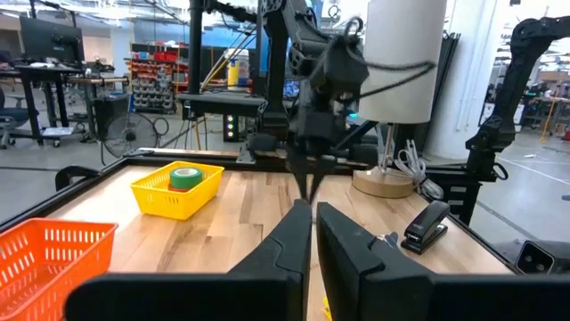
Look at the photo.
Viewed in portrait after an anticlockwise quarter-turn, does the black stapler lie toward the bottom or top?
top

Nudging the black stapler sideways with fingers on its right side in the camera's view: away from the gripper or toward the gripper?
toward the gripper

